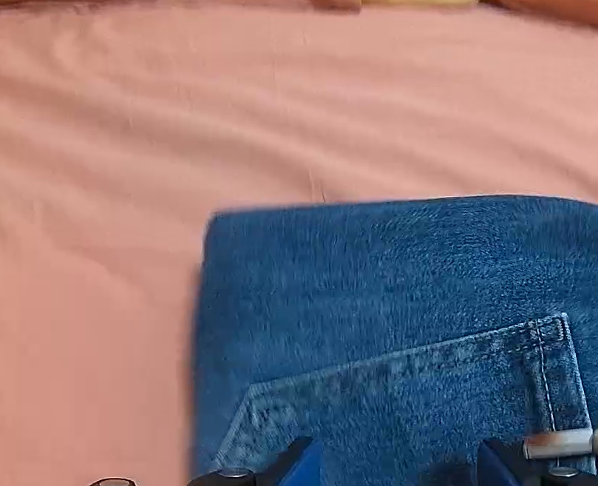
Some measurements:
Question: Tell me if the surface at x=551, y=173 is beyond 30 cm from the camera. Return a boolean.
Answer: True

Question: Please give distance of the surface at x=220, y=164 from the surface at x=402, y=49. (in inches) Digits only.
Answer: 9.8

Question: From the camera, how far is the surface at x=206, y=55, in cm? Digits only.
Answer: 45.8

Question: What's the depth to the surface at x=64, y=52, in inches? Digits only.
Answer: 18.2

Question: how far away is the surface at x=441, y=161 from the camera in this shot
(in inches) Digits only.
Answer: 14.5

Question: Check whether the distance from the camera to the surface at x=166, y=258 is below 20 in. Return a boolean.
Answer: True

